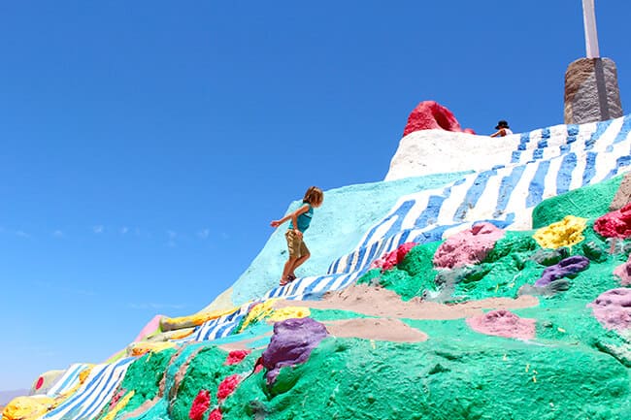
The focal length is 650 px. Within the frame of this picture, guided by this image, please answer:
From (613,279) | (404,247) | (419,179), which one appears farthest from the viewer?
(419,179)

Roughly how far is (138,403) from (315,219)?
9949 millimetres

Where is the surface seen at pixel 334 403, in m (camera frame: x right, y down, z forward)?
(0.08, 0.84, 2.79)

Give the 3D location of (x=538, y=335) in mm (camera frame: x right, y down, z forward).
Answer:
(1126, 633, 3273)

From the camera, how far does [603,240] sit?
178 inches

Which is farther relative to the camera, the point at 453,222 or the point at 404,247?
the point at 453,222

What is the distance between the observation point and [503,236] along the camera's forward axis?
5.19 m

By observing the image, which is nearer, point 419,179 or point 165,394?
point 165,394

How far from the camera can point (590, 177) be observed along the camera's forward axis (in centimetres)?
980

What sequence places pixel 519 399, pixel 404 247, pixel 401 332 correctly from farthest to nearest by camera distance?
pixel 404 247 > pixel 401 332 > pixel 519 399

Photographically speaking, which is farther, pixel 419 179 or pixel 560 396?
pixel 419 179

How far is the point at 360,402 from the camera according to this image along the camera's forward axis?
8.97 ft

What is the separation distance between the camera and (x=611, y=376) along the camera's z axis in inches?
106

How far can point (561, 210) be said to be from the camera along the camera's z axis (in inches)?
220

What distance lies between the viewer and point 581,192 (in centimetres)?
557

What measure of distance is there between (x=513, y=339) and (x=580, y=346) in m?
0.32

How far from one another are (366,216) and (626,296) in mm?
9948

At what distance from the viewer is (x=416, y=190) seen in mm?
13648

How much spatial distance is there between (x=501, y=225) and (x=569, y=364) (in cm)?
468

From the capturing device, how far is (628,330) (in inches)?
124

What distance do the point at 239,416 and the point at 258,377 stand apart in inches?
8.6

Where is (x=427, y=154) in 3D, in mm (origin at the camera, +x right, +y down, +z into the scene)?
(2738, -1351, 15820)

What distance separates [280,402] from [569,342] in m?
1.44
